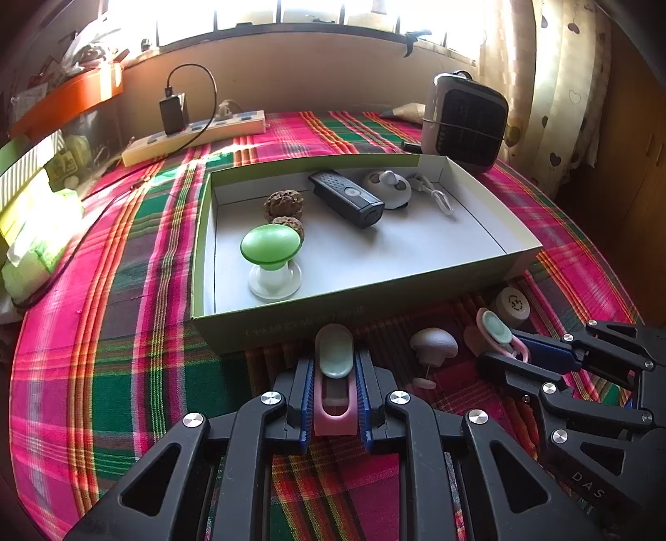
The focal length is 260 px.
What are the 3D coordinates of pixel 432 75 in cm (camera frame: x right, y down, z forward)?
(25.5, -53.3, 46.0)

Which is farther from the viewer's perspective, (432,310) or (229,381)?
(432,310)

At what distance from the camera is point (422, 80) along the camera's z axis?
1.543ft

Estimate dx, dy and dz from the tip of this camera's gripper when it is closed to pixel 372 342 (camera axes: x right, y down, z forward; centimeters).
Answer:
(2.2, -0.2, 0.7)

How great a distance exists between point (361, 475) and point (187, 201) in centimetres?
25.7

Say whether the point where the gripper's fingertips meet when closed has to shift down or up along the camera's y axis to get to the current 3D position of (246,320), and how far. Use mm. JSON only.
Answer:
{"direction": "up", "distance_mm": 19}

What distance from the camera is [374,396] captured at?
79 millimetres

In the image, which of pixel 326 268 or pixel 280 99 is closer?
pixel 326 268

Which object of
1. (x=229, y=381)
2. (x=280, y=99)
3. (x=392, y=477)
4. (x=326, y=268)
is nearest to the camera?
(x=392, y=477)

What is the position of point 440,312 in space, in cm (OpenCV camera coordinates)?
(6.8, 1.8, 15.3)

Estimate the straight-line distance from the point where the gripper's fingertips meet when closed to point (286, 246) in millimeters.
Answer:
59

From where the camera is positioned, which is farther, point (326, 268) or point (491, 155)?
point (491, 155)

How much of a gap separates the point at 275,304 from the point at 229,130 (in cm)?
35.6

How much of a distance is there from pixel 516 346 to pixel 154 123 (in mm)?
705

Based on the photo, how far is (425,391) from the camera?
0.394 feet

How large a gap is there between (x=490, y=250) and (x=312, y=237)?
0.15m

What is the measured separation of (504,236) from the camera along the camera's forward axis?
0.19 meters

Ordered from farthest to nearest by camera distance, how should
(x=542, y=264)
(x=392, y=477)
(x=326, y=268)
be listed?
(x=542, y=264) → (x=326, y=268) → (x=392, y=477)

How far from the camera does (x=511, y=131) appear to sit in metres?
0.37

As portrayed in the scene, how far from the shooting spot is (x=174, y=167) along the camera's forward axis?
0.27 m

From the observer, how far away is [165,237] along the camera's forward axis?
0.602 feet

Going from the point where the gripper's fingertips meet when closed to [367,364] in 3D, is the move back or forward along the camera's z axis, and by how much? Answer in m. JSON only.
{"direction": "back", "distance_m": 0.033}

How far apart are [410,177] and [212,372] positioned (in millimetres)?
248

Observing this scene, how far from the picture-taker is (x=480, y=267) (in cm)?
13.7

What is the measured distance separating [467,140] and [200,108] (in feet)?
1.75

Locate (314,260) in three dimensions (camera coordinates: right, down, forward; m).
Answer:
(-0.012, -0.015, 0.171)

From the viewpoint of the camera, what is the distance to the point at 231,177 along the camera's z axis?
0.627ft
